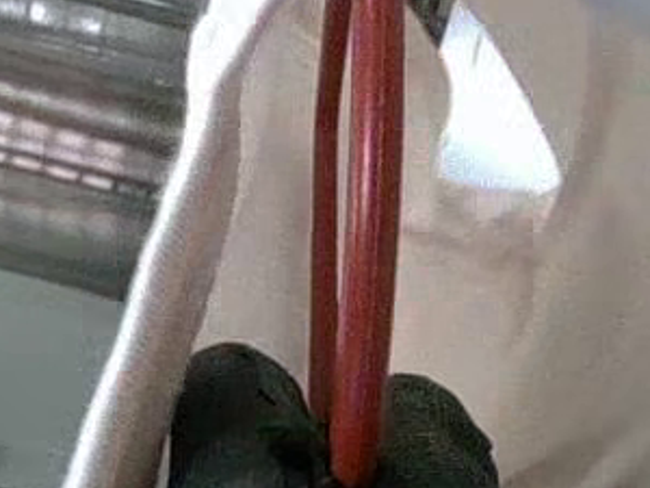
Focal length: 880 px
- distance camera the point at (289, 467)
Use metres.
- 0.065 metres
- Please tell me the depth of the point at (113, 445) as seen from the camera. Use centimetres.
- 7.1 centimetres
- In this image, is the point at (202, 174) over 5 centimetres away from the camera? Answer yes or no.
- Yes
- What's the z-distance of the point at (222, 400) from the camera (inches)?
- 2.9 inches
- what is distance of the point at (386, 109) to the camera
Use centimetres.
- 7.1 centimetres
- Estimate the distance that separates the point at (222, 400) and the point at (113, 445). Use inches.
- 0.4 inches
